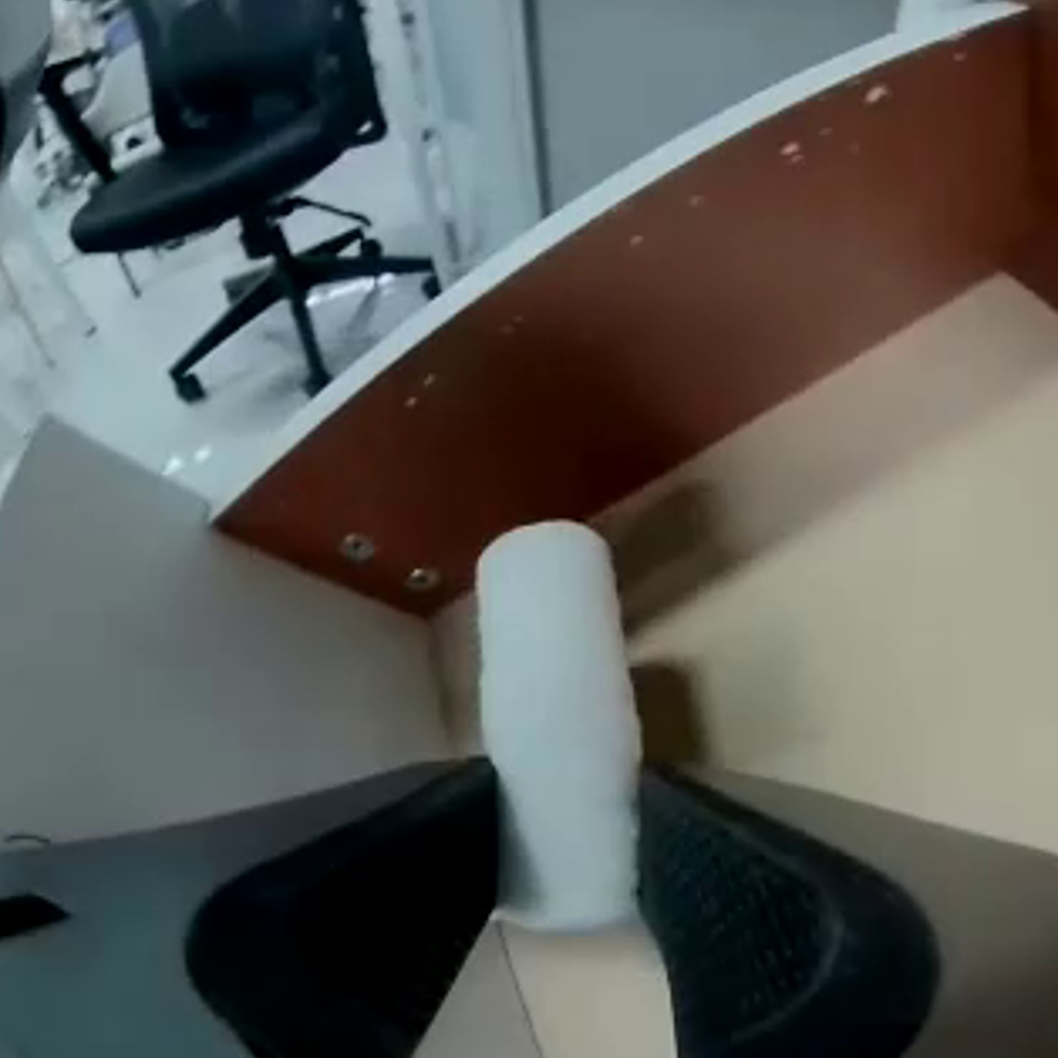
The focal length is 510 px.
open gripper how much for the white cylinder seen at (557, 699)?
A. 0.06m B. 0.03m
B.
